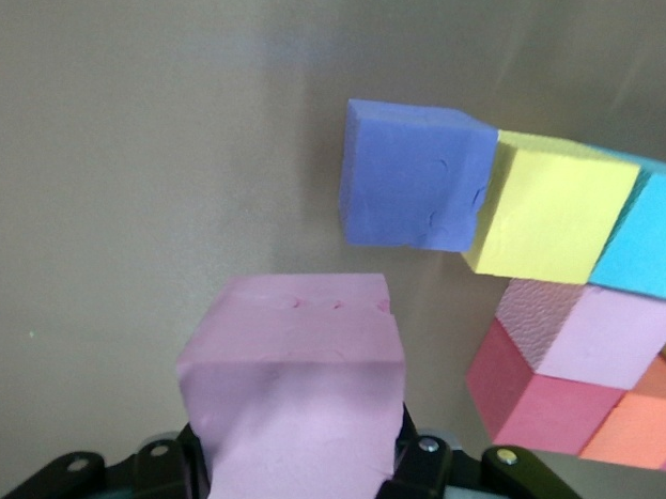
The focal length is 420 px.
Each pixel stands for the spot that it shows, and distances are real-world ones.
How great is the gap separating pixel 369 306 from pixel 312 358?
1.34 inches

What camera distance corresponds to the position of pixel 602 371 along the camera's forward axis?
0.233 meters

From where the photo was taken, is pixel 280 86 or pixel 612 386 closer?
pixel 280 86

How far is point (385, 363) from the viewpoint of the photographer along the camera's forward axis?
4.22 inches

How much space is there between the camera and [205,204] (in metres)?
0.243

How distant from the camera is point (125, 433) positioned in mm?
327

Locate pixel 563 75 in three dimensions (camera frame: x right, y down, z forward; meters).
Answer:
(0.123, -0.093, 0.219)

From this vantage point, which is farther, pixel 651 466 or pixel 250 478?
pixel 651 466

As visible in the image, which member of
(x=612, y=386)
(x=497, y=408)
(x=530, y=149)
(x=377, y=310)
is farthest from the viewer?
(x=497, y=408)

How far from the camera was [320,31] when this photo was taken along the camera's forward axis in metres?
0.205

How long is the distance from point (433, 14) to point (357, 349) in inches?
6.93

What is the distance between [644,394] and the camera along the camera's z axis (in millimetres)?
242

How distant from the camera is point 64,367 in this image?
29.4 cm

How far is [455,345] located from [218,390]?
0.743ft

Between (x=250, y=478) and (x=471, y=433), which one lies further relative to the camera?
(x=471, y=433)

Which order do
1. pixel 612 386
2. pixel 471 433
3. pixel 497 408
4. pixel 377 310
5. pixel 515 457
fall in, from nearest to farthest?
1. pixel 515 457
2. pixel 377 310
3. pixel 612 386
4. pixel 497 408
5. pixel 471 433

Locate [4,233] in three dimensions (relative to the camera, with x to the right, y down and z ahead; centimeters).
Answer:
(-19.7, -1.0, 24.6)

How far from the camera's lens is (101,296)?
0.269 meters

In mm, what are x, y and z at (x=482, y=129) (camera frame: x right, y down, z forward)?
(62, -49, 170)

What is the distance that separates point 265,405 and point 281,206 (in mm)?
151

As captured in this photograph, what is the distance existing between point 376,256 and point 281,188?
0.074 metres

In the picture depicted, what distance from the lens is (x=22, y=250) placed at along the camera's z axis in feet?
0.826
